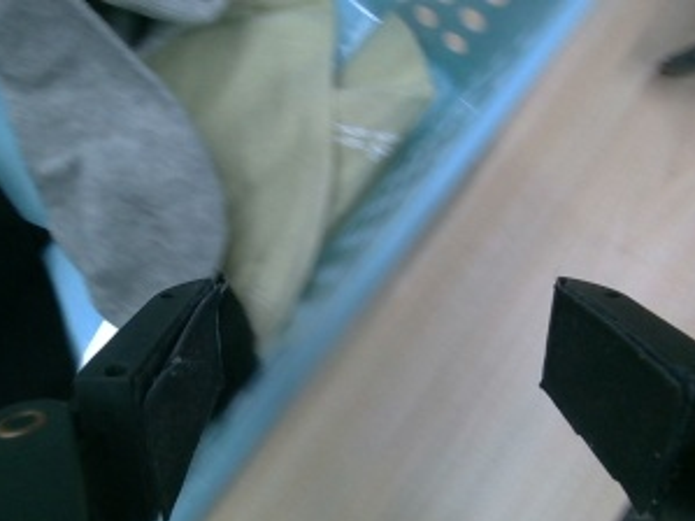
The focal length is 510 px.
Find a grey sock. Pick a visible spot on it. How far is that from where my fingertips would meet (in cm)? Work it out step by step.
Where the fingertips would meet: at (377, 312), depth ≈ 11.4 cm
Grey sock: at (115, 152), depth ≈ 17.3 cm
Forward = object depth - fingertip depth = 17.3 - 11.4 = 5.9 cm
Right of the fingertips ≈ -8.5 cm
Down from the fingertips ≈ -5.1 cm
Straight-line distance = sqrt(forward^2 + right^2 + down^2) = sqrt(5.9^2 + (-8.5)^2 + (-5.1)^2) = 11.5 cm
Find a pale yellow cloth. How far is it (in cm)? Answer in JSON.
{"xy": [303, 126], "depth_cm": 17.9}
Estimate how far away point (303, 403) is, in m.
0.205
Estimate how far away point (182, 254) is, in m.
0.179
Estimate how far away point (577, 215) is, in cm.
22.6
